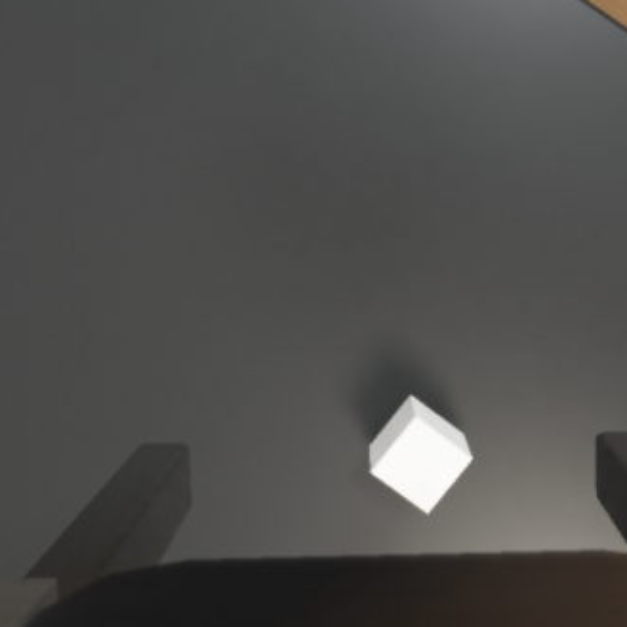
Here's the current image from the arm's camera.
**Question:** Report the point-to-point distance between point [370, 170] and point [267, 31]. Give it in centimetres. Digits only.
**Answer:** 5.4

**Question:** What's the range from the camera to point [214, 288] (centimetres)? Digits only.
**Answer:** 28.4

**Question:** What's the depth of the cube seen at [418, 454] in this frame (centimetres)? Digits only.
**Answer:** 26.9

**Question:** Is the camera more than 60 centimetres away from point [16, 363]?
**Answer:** No.

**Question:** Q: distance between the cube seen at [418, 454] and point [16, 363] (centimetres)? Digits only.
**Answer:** 13.4

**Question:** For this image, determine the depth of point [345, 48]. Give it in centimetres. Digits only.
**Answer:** 26.5

